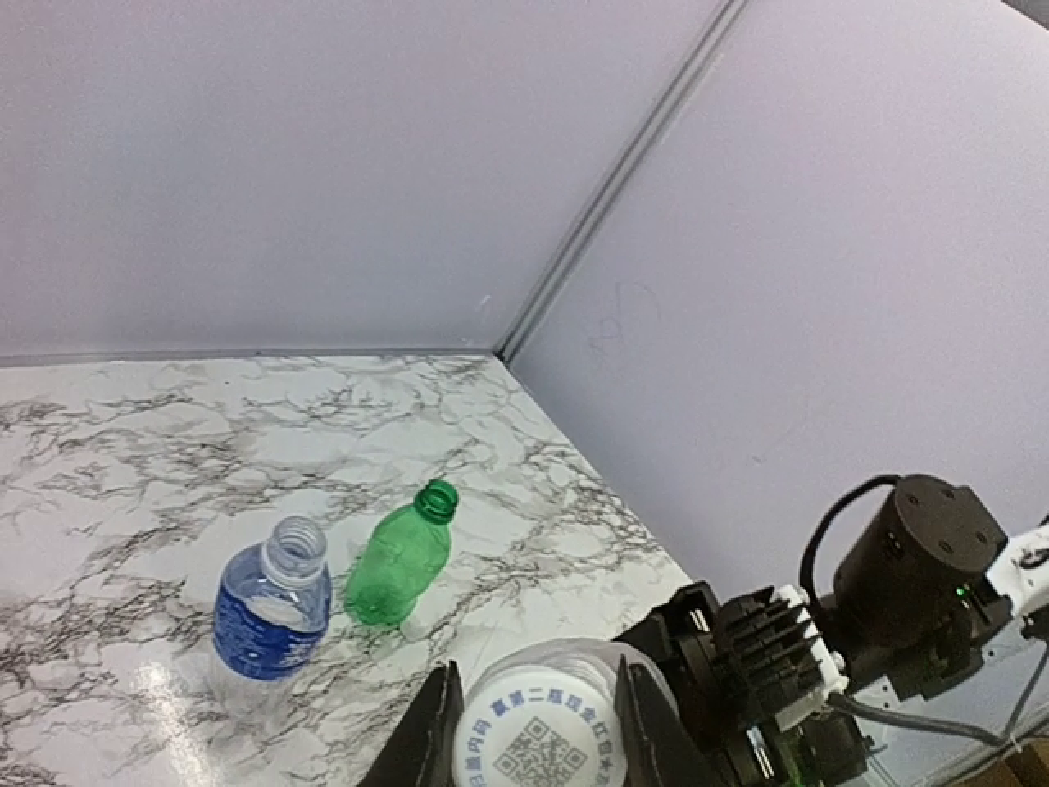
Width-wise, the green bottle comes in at 5.8 centimetres.
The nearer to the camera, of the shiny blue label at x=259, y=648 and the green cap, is the shiny blue label.
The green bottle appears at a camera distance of 38.8 centimetres.
